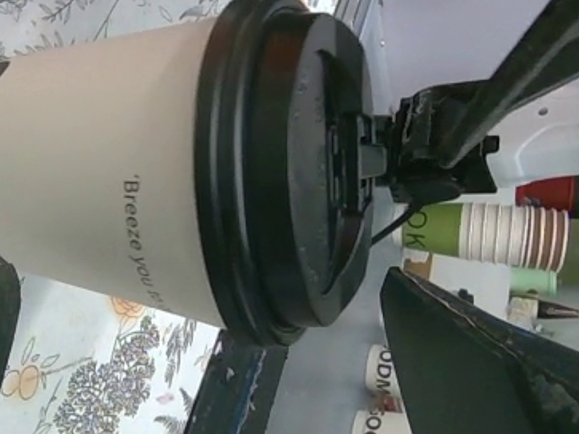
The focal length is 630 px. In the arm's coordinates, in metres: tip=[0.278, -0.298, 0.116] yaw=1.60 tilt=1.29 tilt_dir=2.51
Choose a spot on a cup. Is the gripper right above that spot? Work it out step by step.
Cup: pixel (152, 168)
Where the gripper would land: (200, 280)
Error right in the image ~ -0.023 m
Error up in the image ~ 0.026 m
Image right, in the arm's axes = (cos(yaw), sin(yaw)) = (cos(1.60), sin(1.60)) = (-0.029, 1.000)
Image up, in the arm's axes = (-sin(yaw), cos(yaw)) = (-1.000, -0.029)
Move = error right * image right + error up * image up = -0.023 * (-0.029, 1.000) + 0.026 * (-1.000, -0.029) = (-0.025, -0.024) m
Goal = tip + move = (0.278, -0.298) + (-0.025, -0.024) = (0.253, -0.322) m
Length of the move = sqrt((-0.025)**2 + (-0.024)**2) = 0.035 m
Lined up (within 0.02 m)? 0.035 >= 0.02, so no
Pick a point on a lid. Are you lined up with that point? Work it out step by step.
Lid: pixel (284, 88)
Where the gripper would land: (200, 280)
Error right in the image ~ -0.015 m, after correcting for the viewing angle (in raw pixels, the point is right of the landing spot)
Error up in the image ~ 0.041 m
Image right, in the arm's axes = (cos(yaw), sin(yaw)) = (cos(1.60), sin(1.60)) = (-0.029, 1.000)
Image up, in the arm's axes = (-sin(yaw), cos(yaw)) = (-1.000, -0.029)
Move = error right * image right + error up * image up = -0.015 * (-0.029, 1.000) + 0.041 * (-1.000, -0.029) = (-0.041, -0.016) m
Goal = tip + move = (0.278, -0.298) + (-0.041, -0.016) = (0.237, -0.314) m
Length of the move = sqrt((-0.041)**2 + (-0.016)**2) = 0.044 m
Lined up (within 0.02 m)? 0.044 >= 0.02, so no
